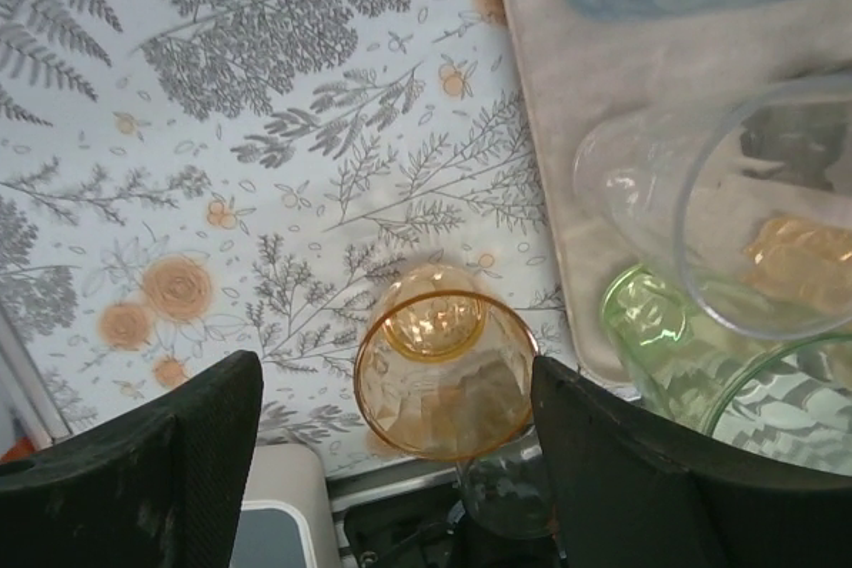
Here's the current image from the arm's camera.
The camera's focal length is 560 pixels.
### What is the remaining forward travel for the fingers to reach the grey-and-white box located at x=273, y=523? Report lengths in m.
0.02 m

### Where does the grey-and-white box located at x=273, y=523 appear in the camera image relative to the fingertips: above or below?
below

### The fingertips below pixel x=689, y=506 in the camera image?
no

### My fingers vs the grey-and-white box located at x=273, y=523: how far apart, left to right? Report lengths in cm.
left 6 cm

